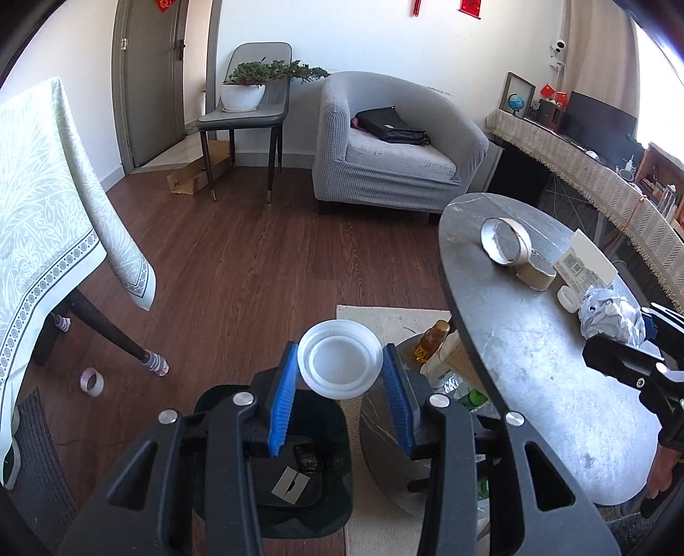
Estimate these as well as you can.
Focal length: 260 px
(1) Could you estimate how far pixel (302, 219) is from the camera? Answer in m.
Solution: About 1.139 m from the camera.
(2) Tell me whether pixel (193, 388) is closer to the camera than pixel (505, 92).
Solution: Yes
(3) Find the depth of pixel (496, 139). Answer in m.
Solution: Approximately 1.255 m.
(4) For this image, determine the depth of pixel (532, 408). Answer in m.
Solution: The camera is 0.122 m from pixel (532, 408).
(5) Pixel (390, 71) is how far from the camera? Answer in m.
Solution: Estimated at 1.105 m.
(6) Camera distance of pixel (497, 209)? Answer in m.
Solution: 0.321 m or so.
